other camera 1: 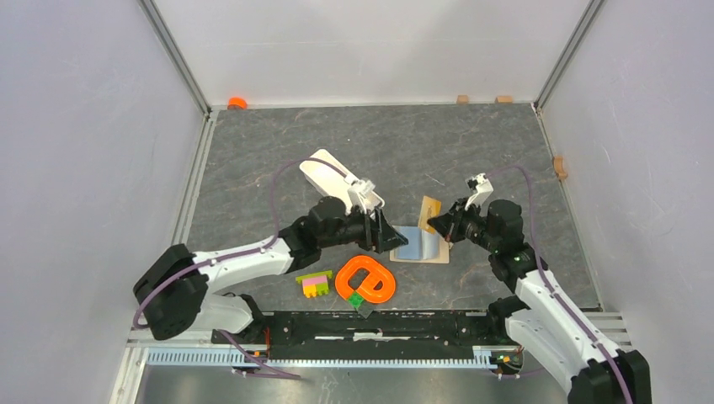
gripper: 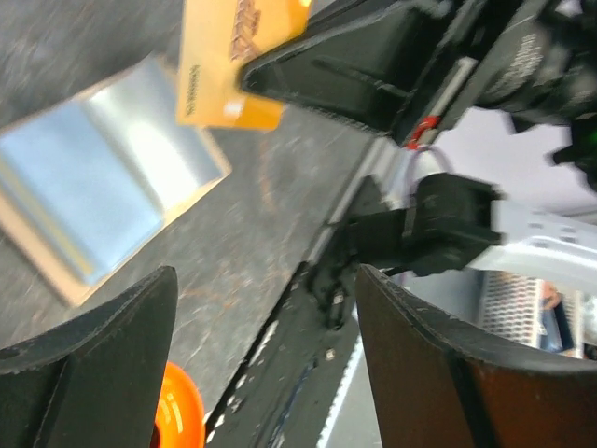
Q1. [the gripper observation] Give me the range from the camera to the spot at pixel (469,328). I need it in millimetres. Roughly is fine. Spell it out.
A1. ninety-two millimetres

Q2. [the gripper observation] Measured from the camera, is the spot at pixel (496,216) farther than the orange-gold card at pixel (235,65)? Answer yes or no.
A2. yes

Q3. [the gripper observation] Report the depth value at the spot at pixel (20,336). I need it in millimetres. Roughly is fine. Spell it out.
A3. two hundred eight millimetres

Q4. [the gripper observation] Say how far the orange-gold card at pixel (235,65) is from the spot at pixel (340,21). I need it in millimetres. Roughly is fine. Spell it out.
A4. fifty millimetres

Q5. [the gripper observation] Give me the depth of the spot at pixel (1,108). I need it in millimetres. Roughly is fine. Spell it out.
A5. two hundred eighteen millimetres

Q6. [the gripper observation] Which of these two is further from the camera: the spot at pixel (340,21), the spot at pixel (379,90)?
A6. the spot at pixel (379,90)

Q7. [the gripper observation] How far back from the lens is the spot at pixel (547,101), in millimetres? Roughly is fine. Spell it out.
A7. two hundred twenty-seven millimetres

